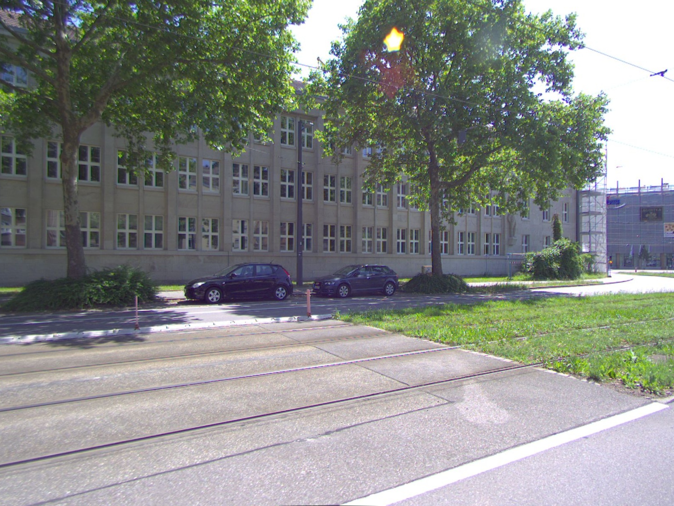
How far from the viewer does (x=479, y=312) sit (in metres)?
11.4

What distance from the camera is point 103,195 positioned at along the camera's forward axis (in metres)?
22.4

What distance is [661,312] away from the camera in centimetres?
1158

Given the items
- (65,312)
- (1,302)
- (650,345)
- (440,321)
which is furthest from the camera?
(1,302)

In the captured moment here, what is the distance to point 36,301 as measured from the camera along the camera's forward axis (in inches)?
502

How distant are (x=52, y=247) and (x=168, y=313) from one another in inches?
548

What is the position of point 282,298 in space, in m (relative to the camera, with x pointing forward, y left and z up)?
(16.42, 2.17, -1.75)

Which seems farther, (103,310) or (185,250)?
(185,250)

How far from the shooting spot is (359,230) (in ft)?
102

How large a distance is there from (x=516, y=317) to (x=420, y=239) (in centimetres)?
2453

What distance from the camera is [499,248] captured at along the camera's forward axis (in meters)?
39.4

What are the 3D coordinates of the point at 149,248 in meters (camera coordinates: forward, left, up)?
(23.50, 10.74, 0.24)

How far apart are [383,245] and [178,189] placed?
800 inches

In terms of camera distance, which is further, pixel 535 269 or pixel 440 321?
pixel 535 269

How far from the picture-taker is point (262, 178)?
27.6 meters

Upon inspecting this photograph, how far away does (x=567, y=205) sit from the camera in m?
44.6

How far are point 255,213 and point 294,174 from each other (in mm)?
3910

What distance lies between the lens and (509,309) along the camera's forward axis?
11878 millimetres

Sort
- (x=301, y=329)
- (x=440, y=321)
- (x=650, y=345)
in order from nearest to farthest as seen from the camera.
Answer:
(x=650, y=345)
(x=301, y=329)
(x=440, y=321)

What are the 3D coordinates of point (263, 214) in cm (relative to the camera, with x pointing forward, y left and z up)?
(2750, 490, 246)

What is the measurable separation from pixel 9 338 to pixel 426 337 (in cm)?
760

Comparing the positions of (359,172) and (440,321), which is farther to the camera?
(359,172)

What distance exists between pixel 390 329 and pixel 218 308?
636 cm
